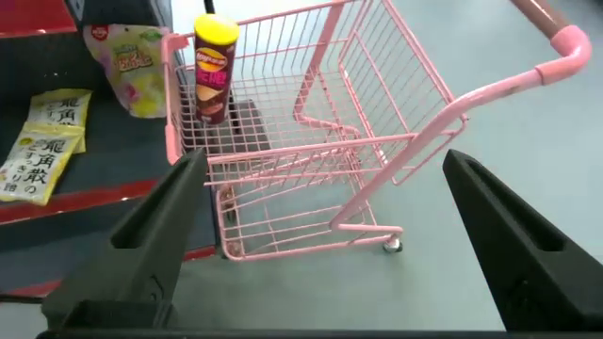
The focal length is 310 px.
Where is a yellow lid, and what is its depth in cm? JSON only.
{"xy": [217, 28], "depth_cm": 47.7}
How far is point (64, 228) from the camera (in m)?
0.997
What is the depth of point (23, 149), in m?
0.663
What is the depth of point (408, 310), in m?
1.105
